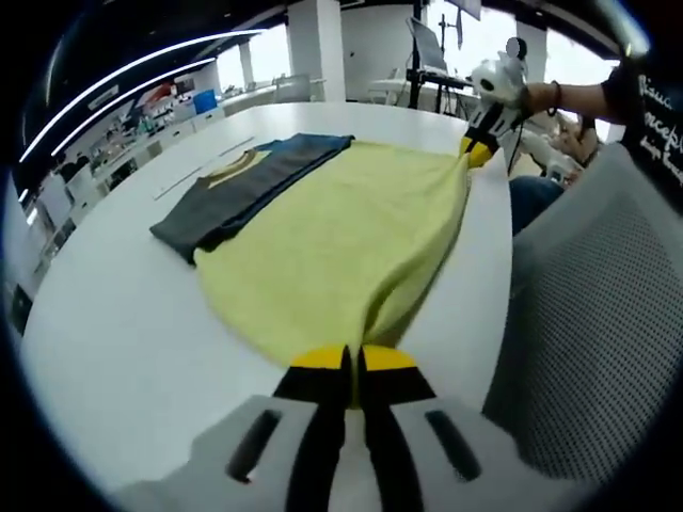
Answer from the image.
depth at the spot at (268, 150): 381 mm
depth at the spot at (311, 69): 3254 mm
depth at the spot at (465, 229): 215 mm
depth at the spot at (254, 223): 231 mm
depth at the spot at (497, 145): 247 mm
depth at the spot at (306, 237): 205 mm
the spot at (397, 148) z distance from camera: 356 mm
